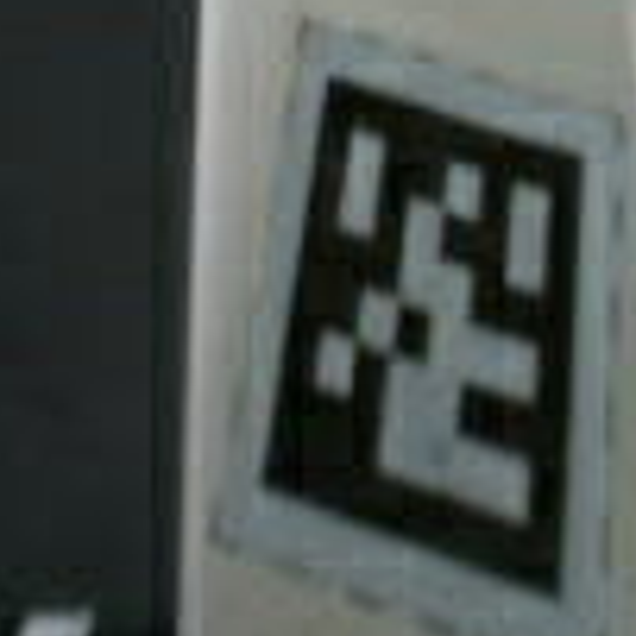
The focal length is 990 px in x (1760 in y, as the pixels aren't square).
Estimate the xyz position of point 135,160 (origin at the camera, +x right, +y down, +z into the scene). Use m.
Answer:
(-0.040, -0.020, 0.221)

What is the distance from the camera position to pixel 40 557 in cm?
32.7

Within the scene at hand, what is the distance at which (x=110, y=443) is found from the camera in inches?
11.17

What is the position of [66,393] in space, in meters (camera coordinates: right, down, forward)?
(-0.068, 0.011, 0.275)

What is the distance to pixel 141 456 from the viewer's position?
0.284 meters

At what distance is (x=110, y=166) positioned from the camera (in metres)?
0.224

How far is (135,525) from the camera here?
304 mm

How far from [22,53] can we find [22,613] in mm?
169

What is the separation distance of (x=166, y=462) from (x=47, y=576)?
72 mm

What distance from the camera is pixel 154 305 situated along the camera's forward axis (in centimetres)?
24.6

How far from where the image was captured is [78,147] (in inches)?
8.75

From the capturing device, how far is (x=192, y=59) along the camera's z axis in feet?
0.662

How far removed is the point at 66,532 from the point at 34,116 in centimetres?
11.3

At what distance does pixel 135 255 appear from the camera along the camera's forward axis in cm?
23.8

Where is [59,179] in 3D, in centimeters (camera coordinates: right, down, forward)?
(-5.9, -1.8, 22.9)
